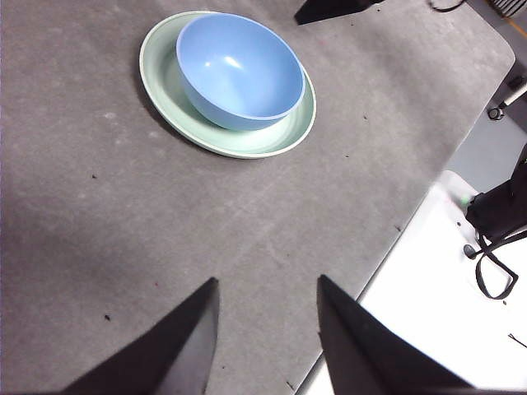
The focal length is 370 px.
Q: Is it more than 22in in a straight line from the gripper's fingertips to the plate at [282, 136]?
A: No
Q: On screen, relative to the bowl at [242, 76], is the plate at [282, 136] up or down?
A: Down
Q: In this photo, is the bowl at [242, 76] on the left or the right side of the gripper?
A: Left
